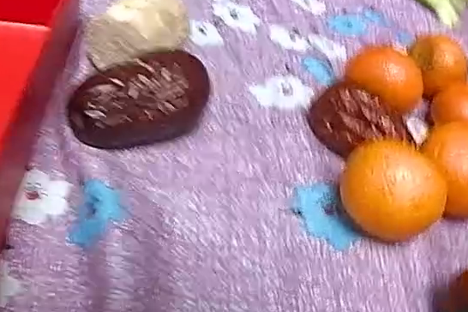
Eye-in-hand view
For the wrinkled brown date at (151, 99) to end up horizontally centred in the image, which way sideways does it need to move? right
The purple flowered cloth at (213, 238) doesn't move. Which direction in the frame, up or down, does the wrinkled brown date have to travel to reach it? down
